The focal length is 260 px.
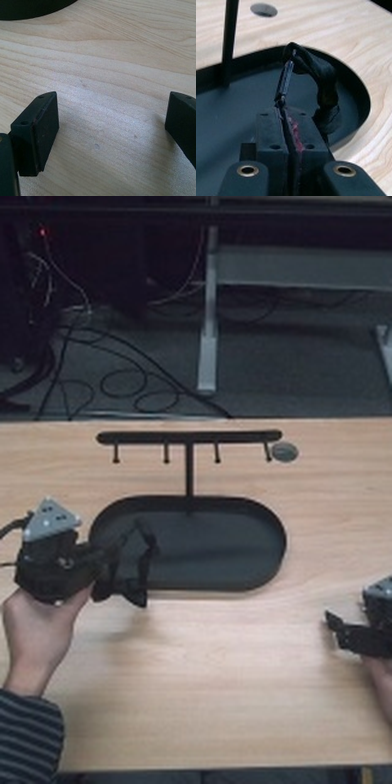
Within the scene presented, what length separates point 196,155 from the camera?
0.244 meters

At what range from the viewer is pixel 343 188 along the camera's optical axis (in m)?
0.066

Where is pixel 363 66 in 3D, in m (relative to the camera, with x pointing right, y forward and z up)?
(0.105, 0.425, 0.047)

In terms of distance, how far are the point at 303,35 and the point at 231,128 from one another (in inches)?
9.11

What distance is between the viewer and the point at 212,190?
22.5cm

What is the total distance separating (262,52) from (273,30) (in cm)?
11.0

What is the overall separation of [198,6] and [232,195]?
440 mm

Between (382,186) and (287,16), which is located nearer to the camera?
(382,186)

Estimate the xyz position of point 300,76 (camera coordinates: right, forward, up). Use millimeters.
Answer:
(7, 367, 29)

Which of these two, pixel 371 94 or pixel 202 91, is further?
pixel 371 94

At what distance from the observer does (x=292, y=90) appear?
1.125 ft

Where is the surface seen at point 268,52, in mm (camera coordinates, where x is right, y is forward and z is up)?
(-34, 345, 60)

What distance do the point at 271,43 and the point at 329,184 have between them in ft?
1.179

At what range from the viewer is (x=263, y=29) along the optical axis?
432 mm

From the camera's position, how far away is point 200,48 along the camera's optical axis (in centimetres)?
36.0

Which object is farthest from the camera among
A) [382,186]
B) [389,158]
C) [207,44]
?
[207,44]

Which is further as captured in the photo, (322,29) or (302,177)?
(322,29)

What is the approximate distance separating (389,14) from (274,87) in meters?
0.354

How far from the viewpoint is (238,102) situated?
0.304 meters

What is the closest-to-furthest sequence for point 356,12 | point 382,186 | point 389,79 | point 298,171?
1. point 298,171
2. point 382,186
3. point 389,79
4. point 356,12

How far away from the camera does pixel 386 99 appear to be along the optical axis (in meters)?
0.383

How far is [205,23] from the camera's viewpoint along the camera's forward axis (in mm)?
403

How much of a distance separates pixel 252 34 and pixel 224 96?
0.148 metres
